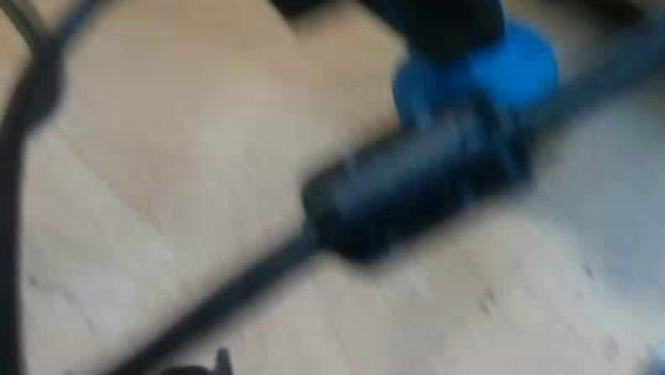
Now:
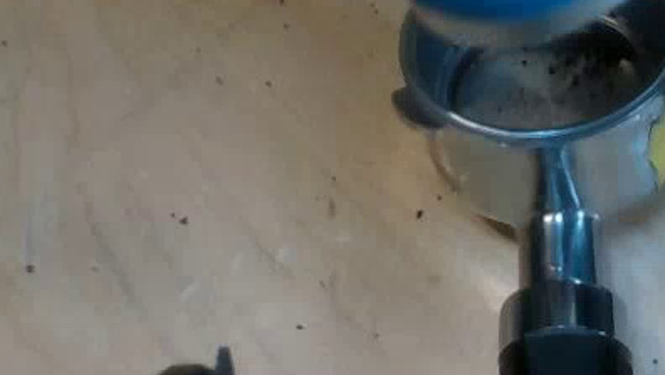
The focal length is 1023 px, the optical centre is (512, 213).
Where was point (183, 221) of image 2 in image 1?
out of view
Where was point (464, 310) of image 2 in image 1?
out of view
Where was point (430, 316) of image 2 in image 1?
out of view
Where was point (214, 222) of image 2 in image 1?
out of view
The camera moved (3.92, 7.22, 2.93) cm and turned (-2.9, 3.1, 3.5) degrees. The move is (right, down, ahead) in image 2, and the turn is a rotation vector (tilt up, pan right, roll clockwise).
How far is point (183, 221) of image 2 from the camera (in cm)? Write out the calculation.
Match in image 1: out of view, so can't triangulate
Depth ≈ 24.1 cm
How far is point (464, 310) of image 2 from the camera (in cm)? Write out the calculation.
Match in image 1: out of view, so can't triangulate
Depth ≈ 22.2 cm
